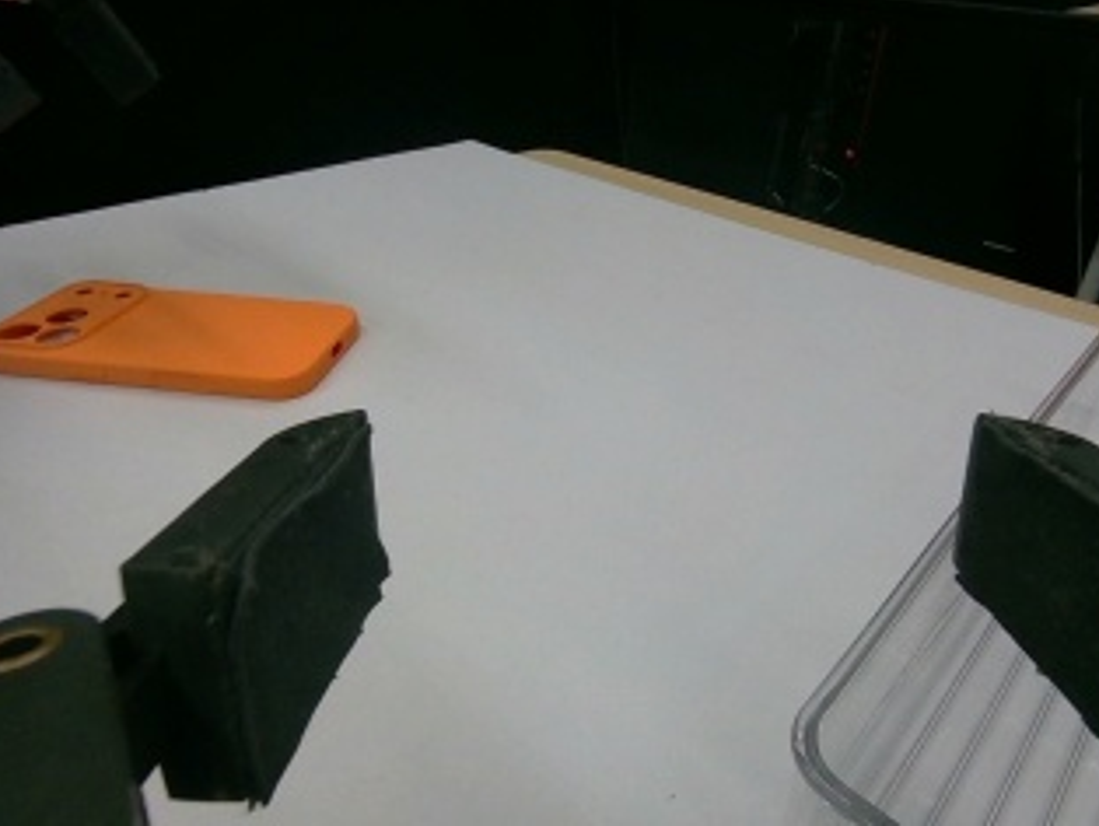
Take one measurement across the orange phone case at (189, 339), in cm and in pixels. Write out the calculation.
Real size: about 15.4 cm
Edges: (0, 322), (341, 354)
Size in the image = sqrt((341 - 0)^2 + (354 - 322)^2) = 342 px
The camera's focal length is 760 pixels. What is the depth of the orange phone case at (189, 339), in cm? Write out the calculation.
Distance from the camera = focal length * real size / size in the image = 760 * 15.4 / 342 = 34.2 cm
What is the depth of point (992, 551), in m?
0.092
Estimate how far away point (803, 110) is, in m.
1.999
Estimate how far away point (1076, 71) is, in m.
1.585
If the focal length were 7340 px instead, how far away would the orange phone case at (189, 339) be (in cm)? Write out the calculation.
Distance from the camera = focal length * real size / size in the image = 7340 * 15.4 / 342 = 330.5 cm
